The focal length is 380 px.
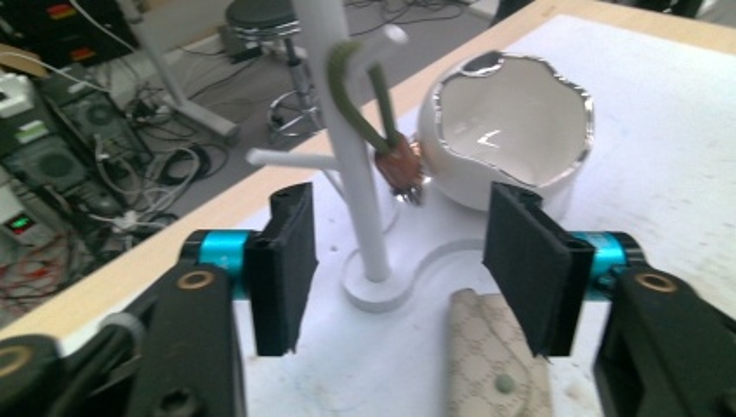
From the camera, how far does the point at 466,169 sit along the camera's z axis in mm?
268

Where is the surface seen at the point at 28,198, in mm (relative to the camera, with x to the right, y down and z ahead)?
(-1077, -31, 1185)

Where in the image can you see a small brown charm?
[400, 171]

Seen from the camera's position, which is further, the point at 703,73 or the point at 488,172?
the point at 703,73

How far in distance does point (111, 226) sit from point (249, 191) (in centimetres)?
113.1

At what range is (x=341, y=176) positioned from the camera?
216mm

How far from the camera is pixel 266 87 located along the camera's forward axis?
1.757 metres

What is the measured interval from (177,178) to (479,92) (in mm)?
1372

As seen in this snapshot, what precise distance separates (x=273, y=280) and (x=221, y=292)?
0.043ft

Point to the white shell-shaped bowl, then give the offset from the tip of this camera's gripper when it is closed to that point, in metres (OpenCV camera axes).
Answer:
(511, 131), offset (0.121, -0.078, 0.230)

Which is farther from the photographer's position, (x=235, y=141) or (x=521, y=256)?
(x=235, y=141)

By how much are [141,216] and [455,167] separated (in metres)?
1.364

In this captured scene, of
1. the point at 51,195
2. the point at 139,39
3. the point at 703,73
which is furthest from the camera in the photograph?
the point at 139,39

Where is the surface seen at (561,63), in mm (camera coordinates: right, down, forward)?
(248, -186, 480)

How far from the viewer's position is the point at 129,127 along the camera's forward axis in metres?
1.365

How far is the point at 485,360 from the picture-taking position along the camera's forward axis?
231mm

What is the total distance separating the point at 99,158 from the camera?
1.282 metres

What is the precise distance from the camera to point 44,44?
1710 millimetres

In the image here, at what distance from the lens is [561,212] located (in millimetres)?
322
